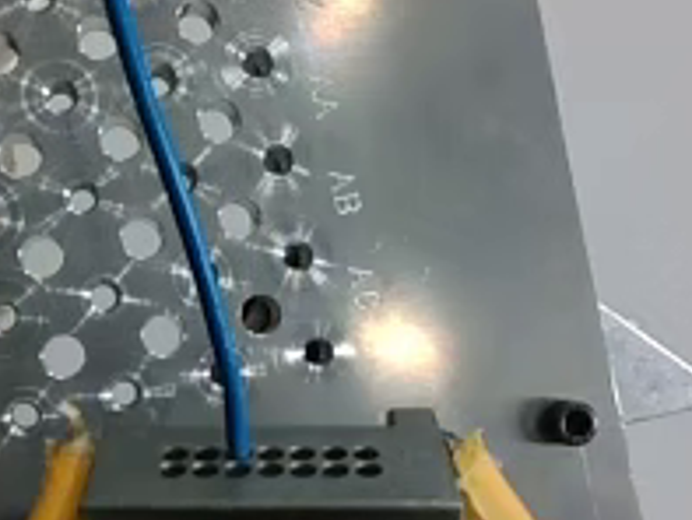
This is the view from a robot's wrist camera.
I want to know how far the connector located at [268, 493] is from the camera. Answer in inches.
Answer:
4.2 in
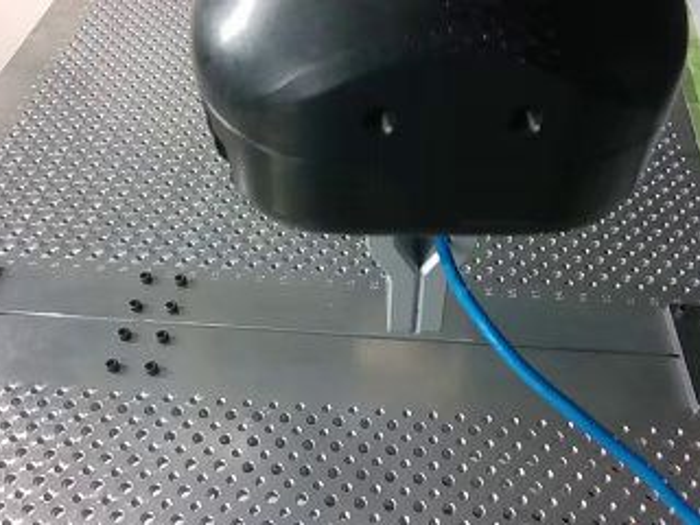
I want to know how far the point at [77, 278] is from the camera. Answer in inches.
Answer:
22.8 in
